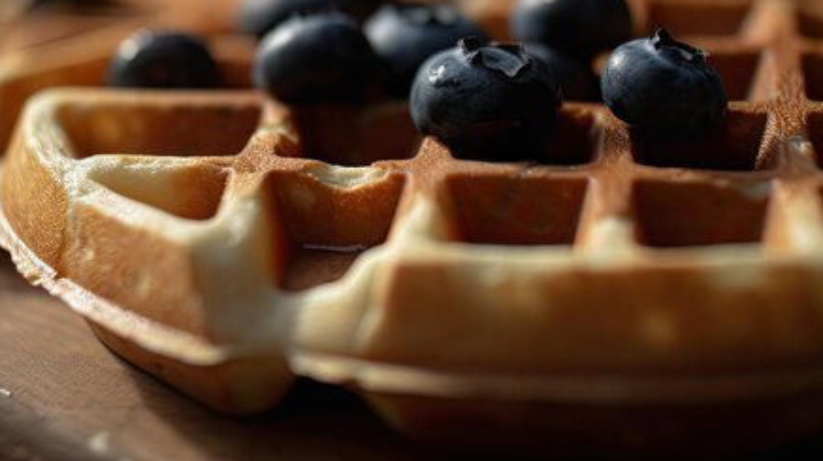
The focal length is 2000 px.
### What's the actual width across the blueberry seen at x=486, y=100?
0.6in

